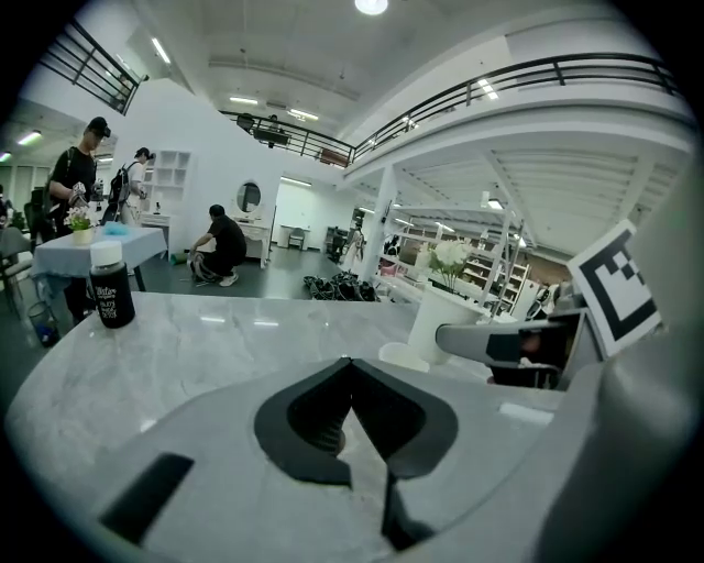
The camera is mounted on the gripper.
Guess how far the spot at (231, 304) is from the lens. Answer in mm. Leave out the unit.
377
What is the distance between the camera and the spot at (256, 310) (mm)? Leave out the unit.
384
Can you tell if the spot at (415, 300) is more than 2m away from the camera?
Yes
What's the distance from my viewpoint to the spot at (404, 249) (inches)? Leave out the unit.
96.4
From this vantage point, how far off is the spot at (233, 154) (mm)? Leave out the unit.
2261
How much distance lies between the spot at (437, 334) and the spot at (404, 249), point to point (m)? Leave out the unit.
2.457
